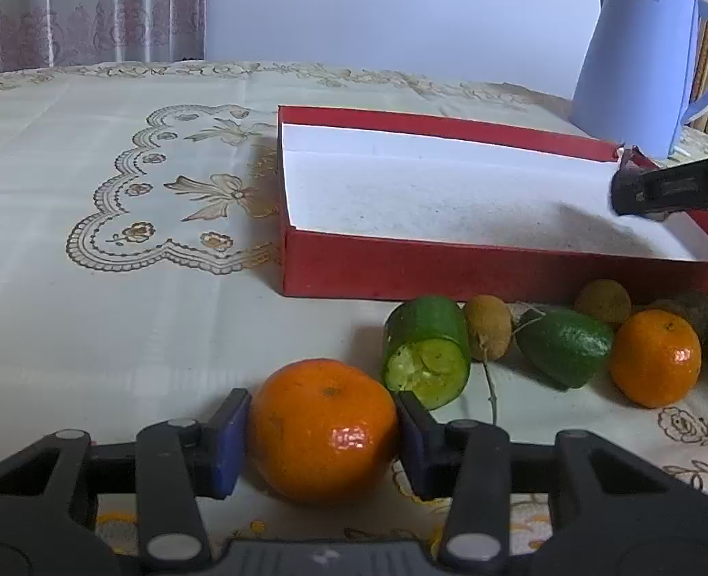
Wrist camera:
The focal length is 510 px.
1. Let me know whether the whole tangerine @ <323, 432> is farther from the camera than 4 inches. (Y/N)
Y
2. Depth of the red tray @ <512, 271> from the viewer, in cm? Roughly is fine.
Around 23 centimeters.
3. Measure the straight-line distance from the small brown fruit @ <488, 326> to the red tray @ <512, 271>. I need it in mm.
Close to 44 millimeters.
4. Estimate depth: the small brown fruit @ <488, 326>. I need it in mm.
Roughly 196 millimeters.
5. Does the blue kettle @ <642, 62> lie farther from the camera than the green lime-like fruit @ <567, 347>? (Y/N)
Y
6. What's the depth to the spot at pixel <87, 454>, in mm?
Roughly 84 millimeters.
